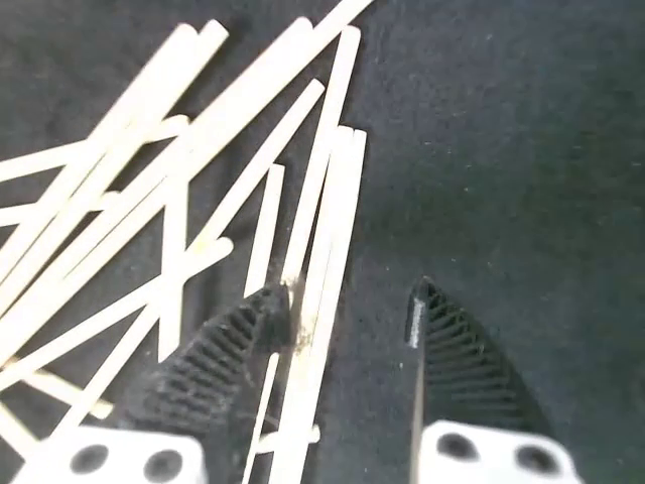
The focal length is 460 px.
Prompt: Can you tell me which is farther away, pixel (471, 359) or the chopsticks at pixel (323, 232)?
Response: the chopsticks at pixel (323, 232)

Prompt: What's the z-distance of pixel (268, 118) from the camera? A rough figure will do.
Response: about 14 centimetres

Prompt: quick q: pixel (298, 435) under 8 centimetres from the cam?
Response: no

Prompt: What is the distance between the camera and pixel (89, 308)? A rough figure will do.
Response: about 17 centimetres

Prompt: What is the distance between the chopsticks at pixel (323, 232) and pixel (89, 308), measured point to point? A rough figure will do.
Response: about 9 centimetres

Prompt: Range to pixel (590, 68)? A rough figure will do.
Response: about 14 centimetres

